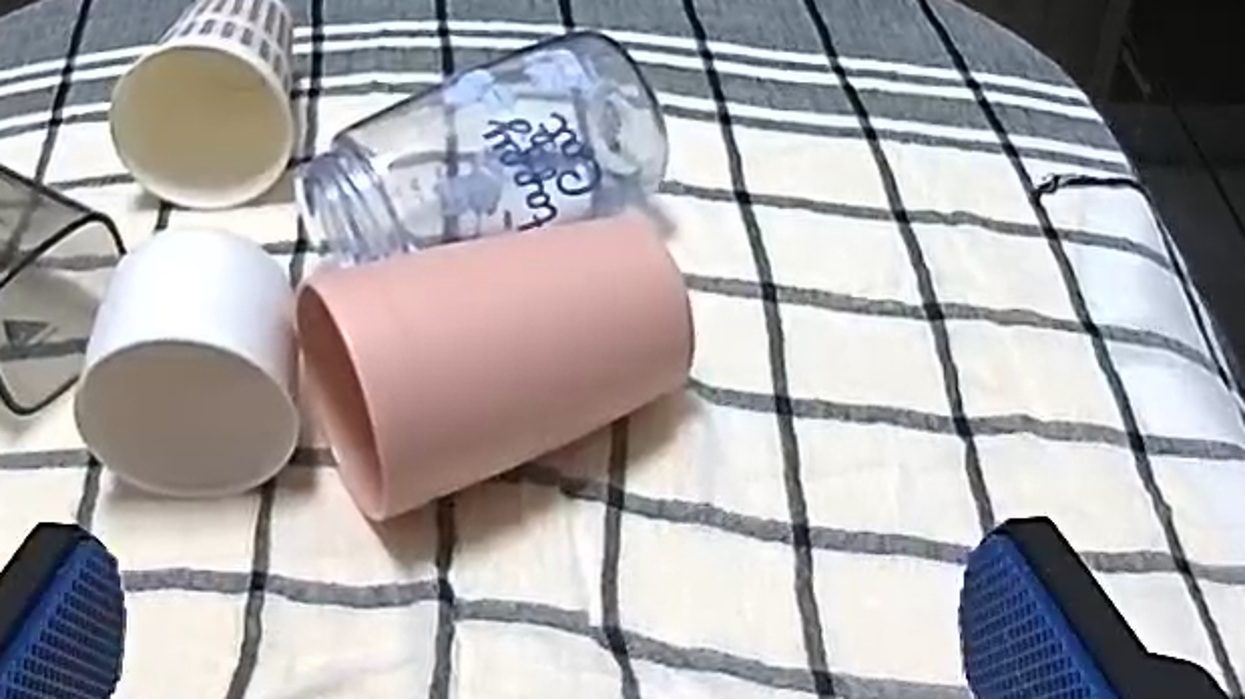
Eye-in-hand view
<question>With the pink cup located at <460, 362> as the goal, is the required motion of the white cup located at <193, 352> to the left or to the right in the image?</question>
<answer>right</answer>
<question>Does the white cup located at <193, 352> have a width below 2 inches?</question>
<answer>no</answer>
